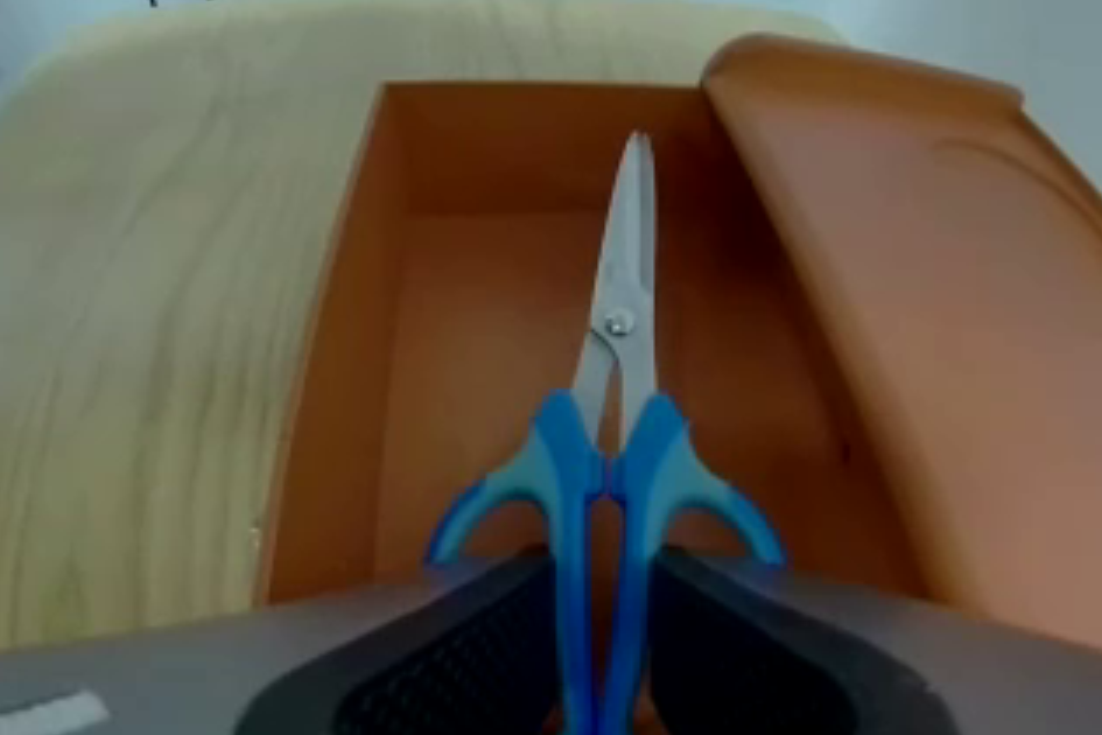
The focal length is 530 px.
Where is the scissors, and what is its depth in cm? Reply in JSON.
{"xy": [564, 470], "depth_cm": 10.7}
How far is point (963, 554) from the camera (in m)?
0.077
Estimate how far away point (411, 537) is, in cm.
12.3
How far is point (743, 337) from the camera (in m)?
0.173
